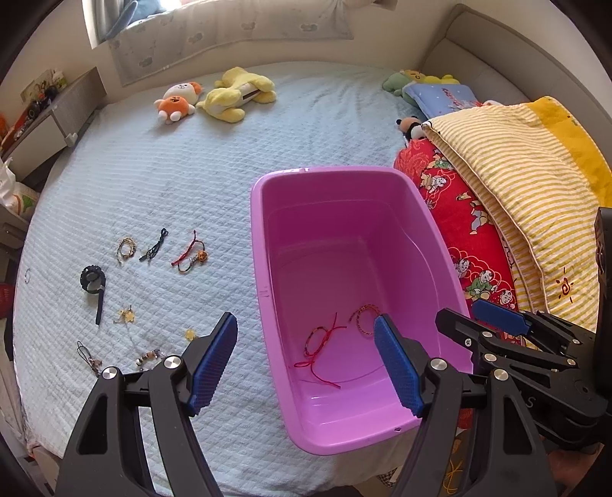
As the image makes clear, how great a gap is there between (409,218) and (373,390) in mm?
310

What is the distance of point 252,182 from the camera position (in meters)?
0.531

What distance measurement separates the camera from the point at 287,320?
0.410 meters

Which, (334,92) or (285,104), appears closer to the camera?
(285,104)

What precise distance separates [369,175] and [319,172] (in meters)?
0.082

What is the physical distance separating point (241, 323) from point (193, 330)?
9.3cm

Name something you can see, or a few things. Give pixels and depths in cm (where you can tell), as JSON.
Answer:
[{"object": "dark knotted cord", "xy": [155, 247]}, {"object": "small beaded loop bracelet", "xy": [126, 247]}, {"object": "thin chain", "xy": [126, 315]}, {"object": "pale blue quilted bedspread", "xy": [161, 184], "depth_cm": 50.7}, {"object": "strap", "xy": [94, 287]}, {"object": "round orange charm", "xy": [202, 256], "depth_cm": 43.7}]

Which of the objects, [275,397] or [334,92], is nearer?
[275,397]

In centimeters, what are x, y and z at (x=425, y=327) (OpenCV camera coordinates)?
(19.2, 11.5, 33.1)

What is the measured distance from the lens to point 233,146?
57.6 cm

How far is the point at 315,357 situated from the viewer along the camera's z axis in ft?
1.275

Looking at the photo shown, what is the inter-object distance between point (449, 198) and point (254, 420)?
523 mm

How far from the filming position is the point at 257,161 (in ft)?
1.838

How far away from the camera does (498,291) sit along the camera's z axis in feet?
0.850

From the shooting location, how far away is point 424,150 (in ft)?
1.387

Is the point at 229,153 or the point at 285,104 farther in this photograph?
the point at 285,104

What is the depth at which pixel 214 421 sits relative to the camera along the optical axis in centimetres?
31.9

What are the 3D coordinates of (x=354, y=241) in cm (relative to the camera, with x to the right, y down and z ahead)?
(10.1, -3.0, 49.1)
